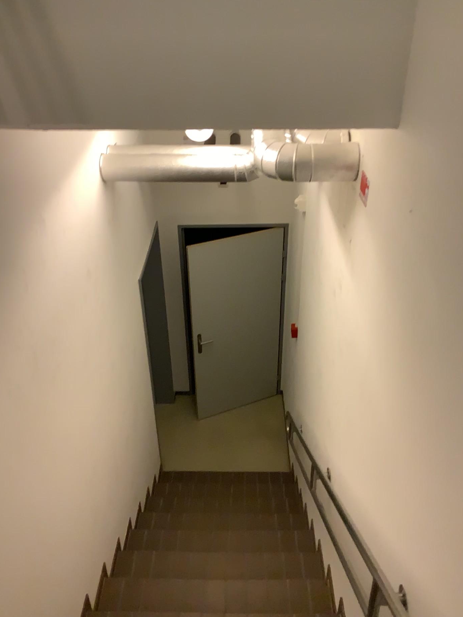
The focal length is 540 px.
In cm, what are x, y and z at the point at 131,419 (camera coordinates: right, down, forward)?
(-66, 73, 355)

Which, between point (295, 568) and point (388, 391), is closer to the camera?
point (388, 391)

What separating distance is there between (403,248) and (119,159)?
6.03 feet

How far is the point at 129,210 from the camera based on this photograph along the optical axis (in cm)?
356

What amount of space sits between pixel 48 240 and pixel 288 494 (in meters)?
2.98

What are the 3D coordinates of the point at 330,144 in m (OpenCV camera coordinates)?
(0.38, -0.63, 2.06)

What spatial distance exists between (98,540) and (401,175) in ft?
7.50

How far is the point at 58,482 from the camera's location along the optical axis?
2.13 meters

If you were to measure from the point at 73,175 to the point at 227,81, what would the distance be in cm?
111

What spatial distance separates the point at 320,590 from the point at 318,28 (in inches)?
101

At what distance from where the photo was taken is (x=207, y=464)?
4.85m

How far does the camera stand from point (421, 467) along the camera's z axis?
1.37m

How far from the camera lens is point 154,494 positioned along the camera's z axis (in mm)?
4149

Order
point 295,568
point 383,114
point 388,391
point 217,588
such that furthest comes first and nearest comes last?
point 295,568
point 217,588
point 388,391
point 383,114

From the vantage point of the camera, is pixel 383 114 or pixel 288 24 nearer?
pixel 288 24

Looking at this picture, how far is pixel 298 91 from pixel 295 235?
3.14 metres

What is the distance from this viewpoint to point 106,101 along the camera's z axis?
1.50 m

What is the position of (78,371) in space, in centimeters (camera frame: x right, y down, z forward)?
(-69, 29, 243)

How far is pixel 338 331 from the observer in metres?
2.54

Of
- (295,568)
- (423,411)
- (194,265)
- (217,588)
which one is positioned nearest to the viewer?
(423,411)

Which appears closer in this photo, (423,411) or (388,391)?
(423,411)

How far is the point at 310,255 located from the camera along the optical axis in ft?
11.2

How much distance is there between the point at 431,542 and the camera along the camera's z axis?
4.23ft
